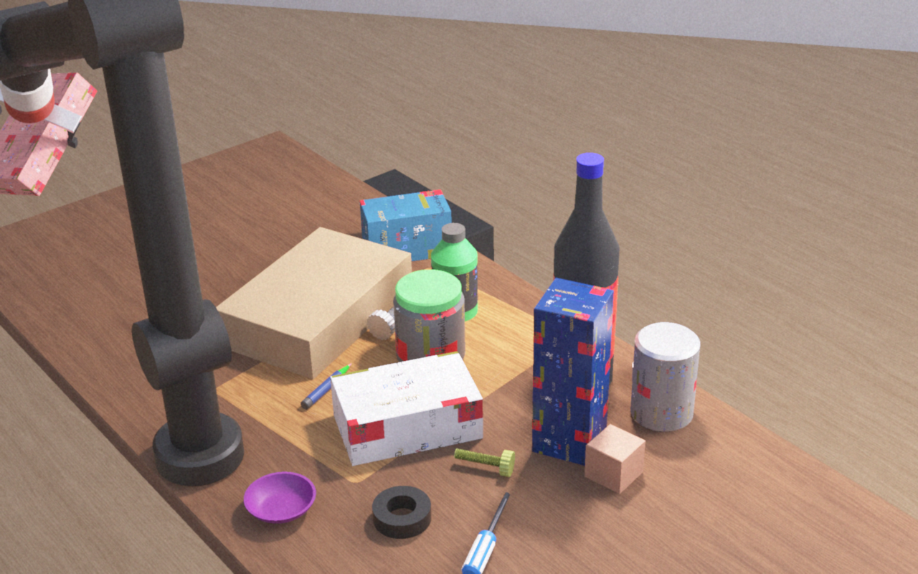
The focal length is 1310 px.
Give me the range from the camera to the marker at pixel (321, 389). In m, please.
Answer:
1.60 m.
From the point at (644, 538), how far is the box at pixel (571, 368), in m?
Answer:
0.20 m.
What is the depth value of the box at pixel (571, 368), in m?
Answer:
1.42 m.
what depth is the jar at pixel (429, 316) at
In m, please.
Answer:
1.59 m.
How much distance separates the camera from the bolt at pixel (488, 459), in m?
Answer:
1.48 m.
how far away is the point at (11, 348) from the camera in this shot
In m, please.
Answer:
3.34 m.
